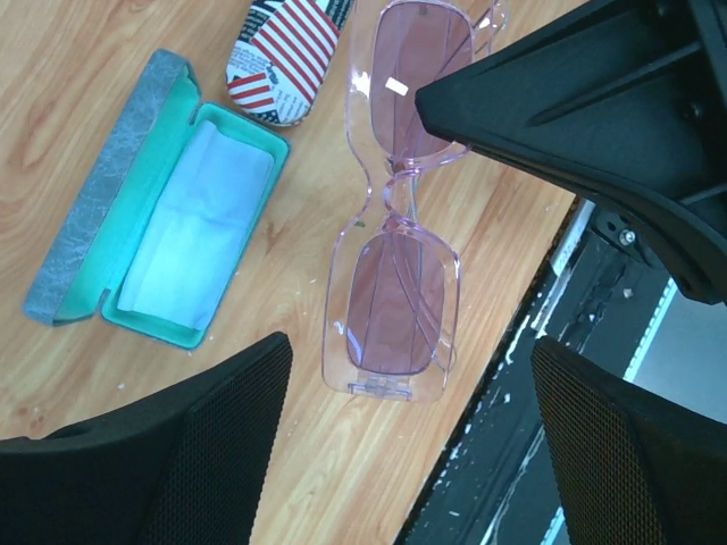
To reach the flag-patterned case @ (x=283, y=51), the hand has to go left.
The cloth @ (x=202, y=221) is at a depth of 0.34m.
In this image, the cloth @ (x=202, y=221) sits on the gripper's left.
